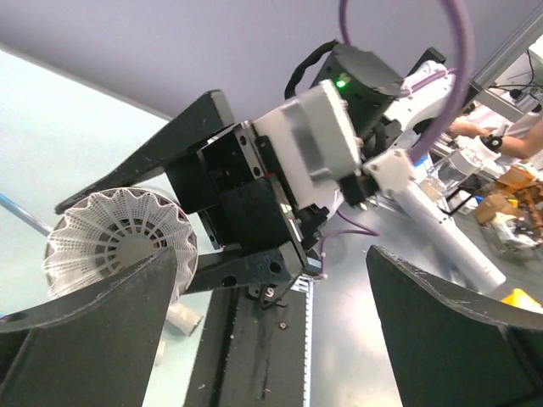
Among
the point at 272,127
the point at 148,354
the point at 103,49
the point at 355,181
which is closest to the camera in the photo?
the point at 148,354

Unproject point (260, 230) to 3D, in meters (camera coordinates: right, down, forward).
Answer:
(-0.009, 0.015, 0.207)

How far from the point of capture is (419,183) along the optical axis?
870 millimetres

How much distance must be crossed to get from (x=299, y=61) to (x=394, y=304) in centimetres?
62.5

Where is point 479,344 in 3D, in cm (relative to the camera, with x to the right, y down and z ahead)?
(4.2, 2.8, 6.6)

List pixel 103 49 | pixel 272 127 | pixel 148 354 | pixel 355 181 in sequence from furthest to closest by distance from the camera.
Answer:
pixel 103 49 → pixel 272 127 → pixel 355 181 → pixel 148 354

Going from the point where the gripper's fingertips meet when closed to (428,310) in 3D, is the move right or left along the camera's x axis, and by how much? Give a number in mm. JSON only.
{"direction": "right", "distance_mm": 43}

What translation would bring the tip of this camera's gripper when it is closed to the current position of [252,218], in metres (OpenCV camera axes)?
(-0.012, -0.010, 0.058)

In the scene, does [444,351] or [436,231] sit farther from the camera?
[436,231]

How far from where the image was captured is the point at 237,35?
62.7 centimetres

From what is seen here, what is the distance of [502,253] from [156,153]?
2886 millimetres

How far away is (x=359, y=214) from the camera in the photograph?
0.77 m

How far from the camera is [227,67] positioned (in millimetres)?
672

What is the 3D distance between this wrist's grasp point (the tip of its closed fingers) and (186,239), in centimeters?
4.5

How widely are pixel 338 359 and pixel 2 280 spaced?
468 millimetres

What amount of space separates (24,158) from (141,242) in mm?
461

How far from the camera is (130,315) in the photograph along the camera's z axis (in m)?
0.10

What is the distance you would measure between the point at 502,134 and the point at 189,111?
123.2 centimetres

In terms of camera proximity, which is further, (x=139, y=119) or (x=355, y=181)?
(x=139, y=119)

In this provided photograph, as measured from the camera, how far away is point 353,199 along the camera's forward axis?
160 mm

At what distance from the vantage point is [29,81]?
1.951ft

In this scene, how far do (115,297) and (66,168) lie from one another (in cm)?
52.1

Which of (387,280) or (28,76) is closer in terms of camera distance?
(387,280)

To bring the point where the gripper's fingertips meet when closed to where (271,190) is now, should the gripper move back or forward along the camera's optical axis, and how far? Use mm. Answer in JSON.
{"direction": "forward", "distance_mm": 41}

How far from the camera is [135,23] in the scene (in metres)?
0.63

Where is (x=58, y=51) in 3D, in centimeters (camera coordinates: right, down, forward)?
(-44.5, -32.0, 67.7)

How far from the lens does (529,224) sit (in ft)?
8.22
